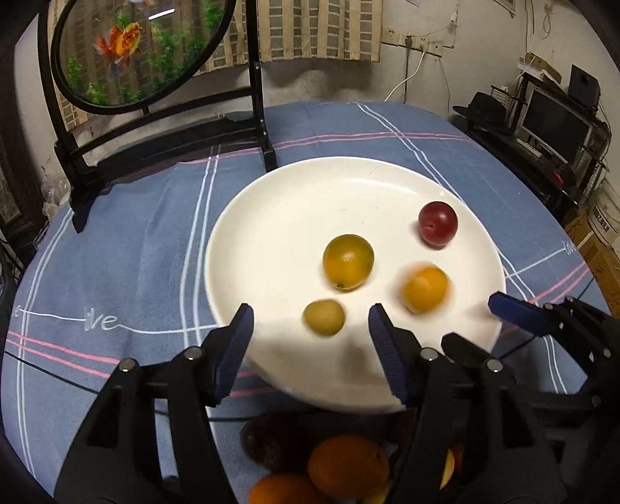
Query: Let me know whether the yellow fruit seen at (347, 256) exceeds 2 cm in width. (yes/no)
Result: Yes.
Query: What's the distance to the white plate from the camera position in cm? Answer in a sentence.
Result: That's 21.2 cm.
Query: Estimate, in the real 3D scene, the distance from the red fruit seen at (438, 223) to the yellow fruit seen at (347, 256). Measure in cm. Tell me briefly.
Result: About 9.7 cm.
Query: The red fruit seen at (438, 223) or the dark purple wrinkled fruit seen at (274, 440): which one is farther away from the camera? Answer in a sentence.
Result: The red fruit lies farther out.
